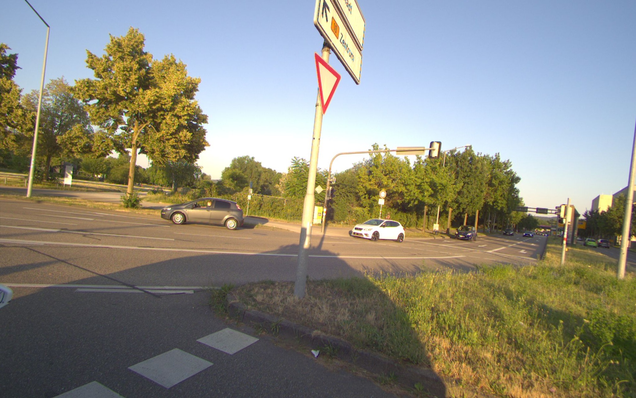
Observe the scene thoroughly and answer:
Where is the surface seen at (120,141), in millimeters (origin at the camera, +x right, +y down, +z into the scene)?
(-12413, -4003, 20365)

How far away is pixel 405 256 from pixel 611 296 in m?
6.88

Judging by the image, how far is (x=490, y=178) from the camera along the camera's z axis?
49.7m

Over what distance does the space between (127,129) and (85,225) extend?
12.2m

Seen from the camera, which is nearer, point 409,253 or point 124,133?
point 409,253

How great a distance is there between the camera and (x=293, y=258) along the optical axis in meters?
9.75

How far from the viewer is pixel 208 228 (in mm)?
15981

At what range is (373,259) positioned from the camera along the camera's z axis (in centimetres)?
1191

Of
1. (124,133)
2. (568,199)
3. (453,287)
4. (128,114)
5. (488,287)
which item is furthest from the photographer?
(124,133)

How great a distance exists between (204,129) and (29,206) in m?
10.3

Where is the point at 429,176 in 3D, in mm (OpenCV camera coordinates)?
(10759, -2931, 31999)

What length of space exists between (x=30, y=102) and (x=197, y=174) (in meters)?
25.2

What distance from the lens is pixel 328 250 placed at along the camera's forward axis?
42.8ft

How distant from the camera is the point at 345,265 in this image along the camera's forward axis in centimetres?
957

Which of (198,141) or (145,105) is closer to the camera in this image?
(145,105)

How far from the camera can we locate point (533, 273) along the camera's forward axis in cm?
1069

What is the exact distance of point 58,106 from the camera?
26.5m

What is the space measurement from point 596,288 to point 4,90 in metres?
29.9

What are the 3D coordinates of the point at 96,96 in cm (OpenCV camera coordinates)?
(-1267, -608, 1856)

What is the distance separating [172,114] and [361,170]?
19027mm

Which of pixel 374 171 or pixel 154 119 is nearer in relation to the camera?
pixel 154 119

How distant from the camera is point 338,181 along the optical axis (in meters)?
32.4

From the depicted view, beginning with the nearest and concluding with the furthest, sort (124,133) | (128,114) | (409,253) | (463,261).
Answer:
(463,261) → (409,253) → (128,114) → (124,133)
